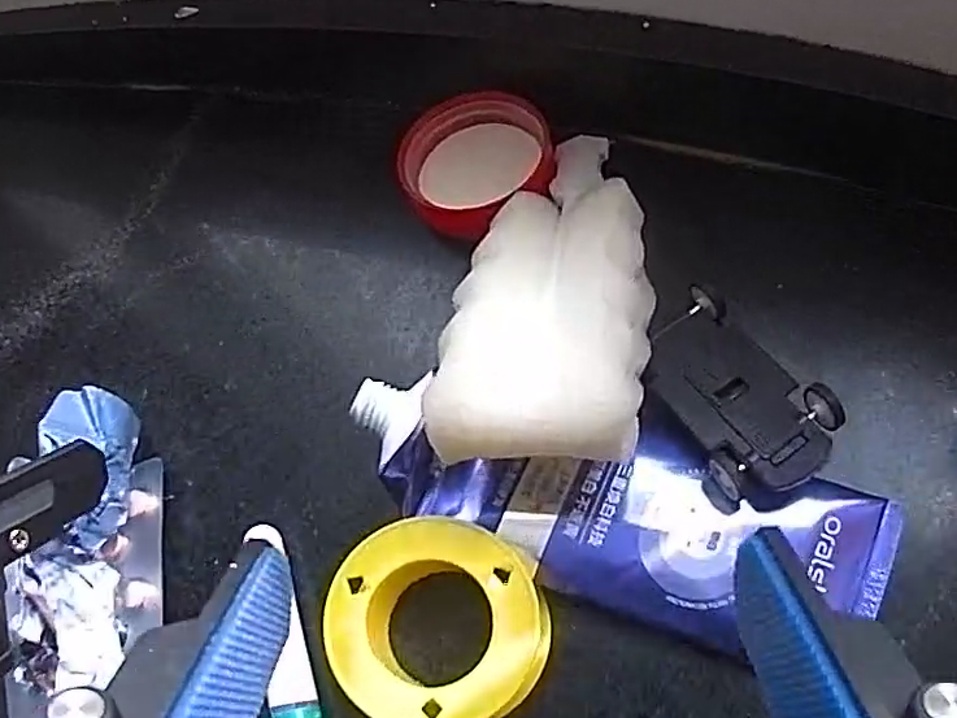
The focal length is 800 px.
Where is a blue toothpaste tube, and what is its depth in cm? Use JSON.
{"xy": [629, 539], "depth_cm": 19.6}
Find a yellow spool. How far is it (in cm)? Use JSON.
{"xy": [397, 556], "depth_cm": 19.9}
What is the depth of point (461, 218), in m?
0.249
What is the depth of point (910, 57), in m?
0.206
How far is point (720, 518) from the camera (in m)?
0.195
